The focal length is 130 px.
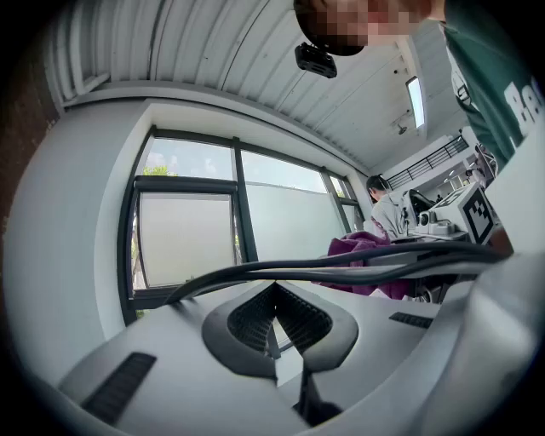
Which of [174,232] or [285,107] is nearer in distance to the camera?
[174,232]

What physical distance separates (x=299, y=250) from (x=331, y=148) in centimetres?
177.0

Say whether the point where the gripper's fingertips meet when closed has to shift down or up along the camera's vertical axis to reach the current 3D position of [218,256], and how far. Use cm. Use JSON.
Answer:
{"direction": "down", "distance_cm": 29.2}

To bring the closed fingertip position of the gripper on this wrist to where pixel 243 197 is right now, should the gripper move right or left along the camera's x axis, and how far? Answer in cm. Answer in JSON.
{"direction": "left", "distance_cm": 27.0}

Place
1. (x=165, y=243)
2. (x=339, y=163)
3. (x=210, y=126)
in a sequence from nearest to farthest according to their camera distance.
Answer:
(x=165, y=243)
(x=210, y=126)
(x=339, y=163)

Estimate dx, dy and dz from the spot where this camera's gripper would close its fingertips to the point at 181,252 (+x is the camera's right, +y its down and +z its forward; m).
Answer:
(-0.740, 0.234, 0.769)

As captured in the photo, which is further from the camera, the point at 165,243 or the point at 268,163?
the point at 268,163

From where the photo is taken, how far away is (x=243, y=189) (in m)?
1.116

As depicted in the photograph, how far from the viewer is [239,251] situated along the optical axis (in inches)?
37.05

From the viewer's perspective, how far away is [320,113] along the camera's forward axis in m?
1.475

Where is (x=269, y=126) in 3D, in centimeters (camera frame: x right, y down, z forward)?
(-4.9, -105.9, 132.9)

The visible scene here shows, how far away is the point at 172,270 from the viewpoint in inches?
31.87

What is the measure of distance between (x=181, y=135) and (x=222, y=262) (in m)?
1.356

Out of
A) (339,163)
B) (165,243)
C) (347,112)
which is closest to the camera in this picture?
(165,243)

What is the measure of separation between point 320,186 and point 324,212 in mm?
511

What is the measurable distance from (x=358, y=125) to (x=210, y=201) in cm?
246.5

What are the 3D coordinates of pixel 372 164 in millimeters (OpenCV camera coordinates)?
(2471, -1298, 2626)

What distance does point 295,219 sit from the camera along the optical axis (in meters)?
1.445

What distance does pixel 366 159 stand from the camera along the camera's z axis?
8.036ft

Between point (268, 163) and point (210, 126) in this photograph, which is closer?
point (210, 126)

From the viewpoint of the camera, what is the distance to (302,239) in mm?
1408

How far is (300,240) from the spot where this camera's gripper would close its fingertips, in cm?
132.4

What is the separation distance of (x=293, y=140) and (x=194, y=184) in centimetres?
131.7

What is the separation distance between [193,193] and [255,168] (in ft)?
2.497

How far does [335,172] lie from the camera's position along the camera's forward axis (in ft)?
7.829

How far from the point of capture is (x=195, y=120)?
993mm

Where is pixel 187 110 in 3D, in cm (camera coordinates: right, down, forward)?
(-80.5, -99.9, 86.3)
